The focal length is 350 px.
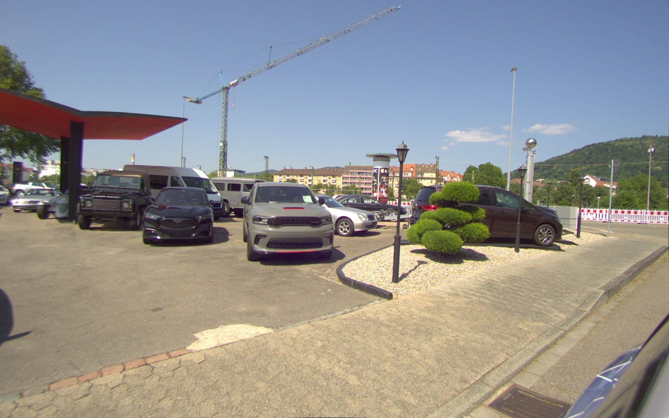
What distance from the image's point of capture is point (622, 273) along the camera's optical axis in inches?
277

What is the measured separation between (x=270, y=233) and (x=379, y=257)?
242 cm

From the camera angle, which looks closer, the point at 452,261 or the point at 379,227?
the point at 452,261

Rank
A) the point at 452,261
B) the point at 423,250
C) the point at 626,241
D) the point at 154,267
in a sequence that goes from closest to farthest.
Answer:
the point at 154,267 → the point at 452,261 → the point at 423,250 → the point at 626,241

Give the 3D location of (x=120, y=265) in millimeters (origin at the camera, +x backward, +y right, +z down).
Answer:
(-6691, -4061, 1132)

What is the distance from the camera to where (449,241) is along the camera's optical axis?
6.99 m

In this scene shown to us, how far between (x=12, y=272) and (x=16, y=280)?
2.63 ft

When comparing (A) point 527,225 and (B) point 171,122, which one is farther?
(B) point 171,122

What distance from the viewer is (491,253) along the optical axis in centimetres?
849

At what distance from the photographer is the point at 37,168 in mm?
38721

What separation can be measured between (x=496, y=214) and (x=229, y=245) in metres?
7.56

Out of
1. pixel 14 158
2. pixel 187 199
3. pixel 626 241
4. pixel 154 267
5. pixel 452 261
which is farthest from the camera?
pixel 14 158

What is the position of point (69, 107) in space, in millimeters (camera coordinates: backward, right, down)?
(-11570, -8703, -3136)

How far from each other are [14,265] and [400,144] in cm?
735

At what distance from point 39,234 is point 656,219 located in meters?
37.0

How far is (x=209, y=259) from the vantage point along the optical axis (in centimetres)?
754

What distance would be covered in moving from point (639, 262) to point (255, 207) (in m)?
8.95

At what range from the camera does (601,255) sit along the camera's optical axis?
363 inches

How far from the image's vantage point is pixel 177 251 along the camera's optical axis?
341 inches

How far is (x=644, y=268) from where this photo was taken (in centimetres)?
771

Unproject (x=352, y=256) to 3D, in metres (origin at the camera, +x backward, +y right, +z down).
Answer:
(-8.28, 0.55, 1.19)

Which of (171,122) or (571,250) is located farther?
(171,122)

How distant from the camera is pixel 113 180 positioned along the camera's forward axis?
1352 cm
